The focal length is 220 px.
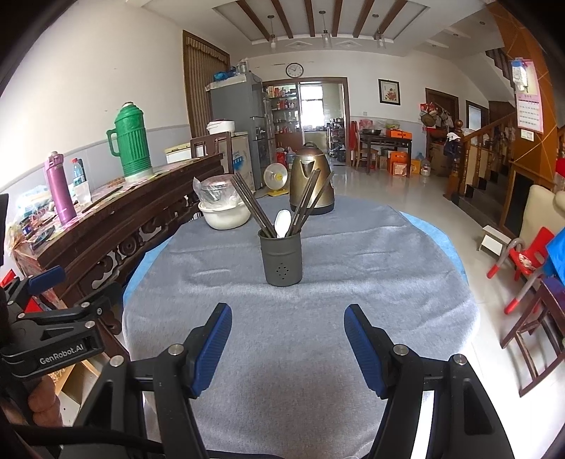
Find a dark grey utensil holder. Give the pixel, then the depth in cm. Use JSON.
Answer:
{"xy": [281, 260], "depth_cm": 38.8}

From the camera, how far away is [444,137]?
11.387 ft

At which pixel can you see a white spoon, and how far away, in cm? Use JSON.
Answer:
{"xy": [283, 222], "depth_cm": 41.8}

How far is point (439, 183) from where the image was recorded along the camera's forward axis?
10.534ft

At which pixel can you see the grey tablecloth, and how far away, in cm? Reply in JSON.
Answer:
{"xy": [353, 268], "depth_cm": 44.9}

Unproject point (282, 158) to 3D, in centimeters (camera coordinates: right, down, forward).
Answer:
(-7.2, -181.2, 409.6)

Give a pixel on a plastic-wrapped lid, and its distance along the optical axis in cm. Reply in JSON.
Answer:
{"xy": [216, 189], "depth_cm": 59.7}

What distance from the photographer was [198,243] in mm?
602

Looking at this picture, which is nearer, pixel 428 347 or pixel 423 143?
pixel 428 347

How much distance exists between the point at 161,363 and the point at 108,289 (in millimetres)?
108

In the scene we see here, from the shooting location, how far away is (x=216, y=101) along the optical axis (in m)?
2.465

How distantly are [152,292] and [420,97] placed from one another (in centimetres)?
546.4

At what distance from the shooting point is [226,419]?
0.206m

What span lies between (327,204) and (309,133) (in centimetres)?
449.9

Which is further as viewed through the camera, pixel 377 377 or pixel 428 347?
pixel 428 347

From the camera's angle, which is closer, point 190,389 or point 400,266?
point 190,389

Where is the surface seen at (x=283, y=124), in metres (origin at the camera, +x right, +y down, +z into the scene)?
(-0.062, -2.696, 4.134)

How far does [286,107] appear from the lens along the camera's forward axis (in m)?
3.945

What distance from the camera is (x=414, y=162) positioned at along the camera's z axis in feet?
11.783

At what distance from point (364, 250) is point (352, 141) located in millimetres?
4315

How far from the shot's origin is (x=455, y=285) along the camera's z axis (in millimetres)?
345

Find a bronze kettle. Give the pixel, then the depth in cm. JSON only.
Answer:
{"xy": [301, 177], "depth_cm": 65.8}
